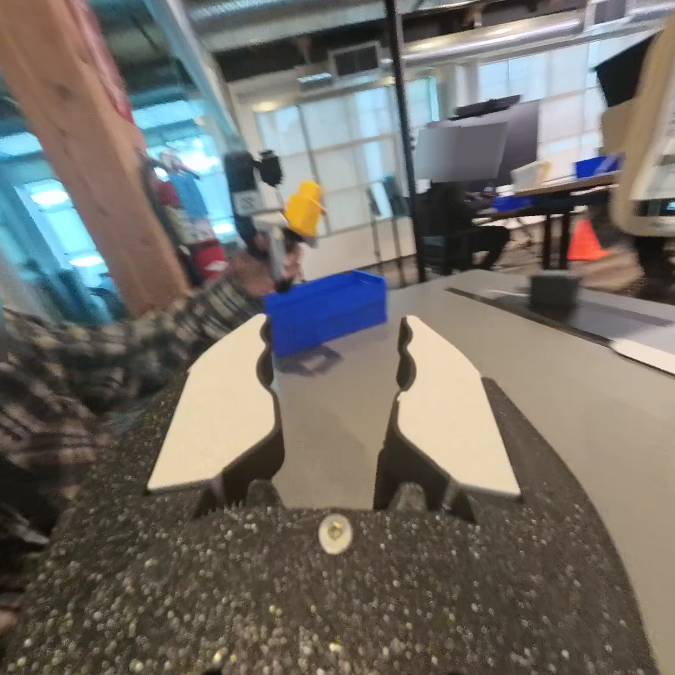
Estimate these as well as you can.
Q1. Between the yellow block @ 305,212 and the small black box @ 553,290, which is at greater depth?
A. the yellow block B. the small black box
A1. B. the small black box

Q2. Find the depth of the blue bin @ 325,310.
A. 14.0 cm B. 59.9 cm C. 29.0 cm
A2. B. 59.9 cm

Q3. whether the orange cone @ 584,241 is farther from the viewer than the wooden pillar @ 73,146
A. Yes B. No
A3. A. Yes

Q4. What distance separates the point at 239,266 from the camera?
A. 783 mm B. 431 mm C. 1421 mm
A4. B. 431 mm

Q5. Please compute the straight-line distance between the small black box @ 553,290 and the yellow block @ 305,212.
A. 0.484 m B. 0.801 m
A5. A. 0.484 m

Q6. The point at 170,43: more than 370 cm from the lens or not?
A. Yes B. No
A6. B. No

